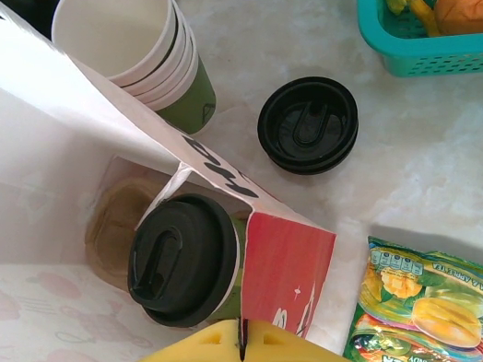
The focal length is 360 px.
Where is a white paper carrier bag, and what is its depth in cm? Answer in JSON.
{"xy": [20, 163], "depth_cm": 23.7}
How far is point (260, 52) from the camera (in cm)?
38.3
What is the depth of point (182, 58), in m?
0.26
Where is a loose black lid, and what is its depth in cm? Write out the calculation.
Position in the image: (308, 124)
Edge pixels: (257, 125), (358, 125)
Size in the image = 358 - 257 = 101 px
Actual size ≈ 9.0 cm
Distance = focal length * actual size / size in the image = 360 * 9.0 / 101 = 32.1 cm
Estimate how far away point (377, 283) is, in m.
0.30
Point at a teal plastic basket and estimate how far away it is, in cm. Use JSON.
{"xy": [445, 42], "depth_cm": 24.1}
